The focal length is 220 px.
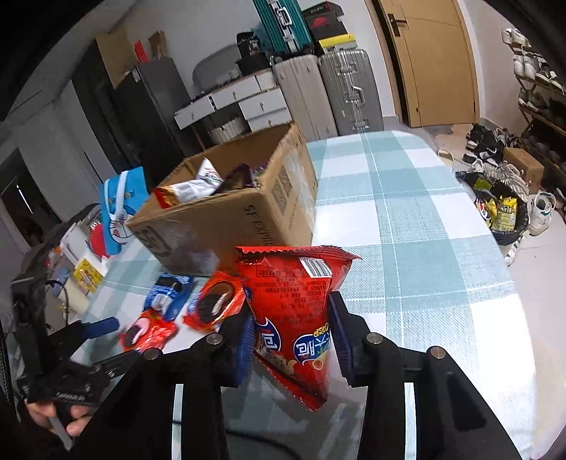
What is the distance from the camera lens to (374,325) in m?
0.16

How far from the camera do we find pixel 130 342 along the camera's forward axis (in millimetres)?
182

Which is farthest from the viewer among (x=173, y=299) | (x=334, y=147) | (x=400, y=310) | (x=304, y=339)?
(x=334, y=147)

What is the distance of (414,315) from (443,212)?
0.14 metres

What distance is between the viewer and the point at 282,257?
0.327 feet

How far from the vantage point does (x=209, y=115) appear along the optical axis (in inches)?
69.36

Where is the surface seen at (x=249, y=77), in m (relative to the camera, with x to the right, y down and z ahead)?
(-0.355, -1.347, 1.343)

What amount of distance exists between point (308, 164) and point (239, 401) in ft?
0.92

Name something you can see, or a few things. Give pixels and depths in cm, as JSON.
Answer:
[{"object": "red snack bag", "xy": [301, 301], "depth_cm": 9.7}, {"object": "green-and-white checked table", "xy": [406, 230], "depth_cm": 22.0}]

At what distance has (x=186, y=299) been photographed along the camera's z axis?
248 mm

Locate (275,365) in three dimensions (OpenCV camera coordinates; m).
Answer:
(-0.010, 0.065, 0.104)

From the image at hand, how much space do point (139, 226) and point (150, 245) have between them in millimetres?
36

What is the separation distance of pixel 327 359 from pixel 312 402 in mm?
28

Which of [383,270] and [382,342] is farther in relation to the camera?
[383,270]

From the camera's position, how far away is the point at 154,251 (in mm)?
251

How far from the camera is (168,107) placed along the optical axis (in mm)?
1587

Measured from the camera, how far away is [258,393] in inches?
5.82

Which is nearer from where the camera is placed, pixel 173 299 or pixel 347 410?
pixel 347 410
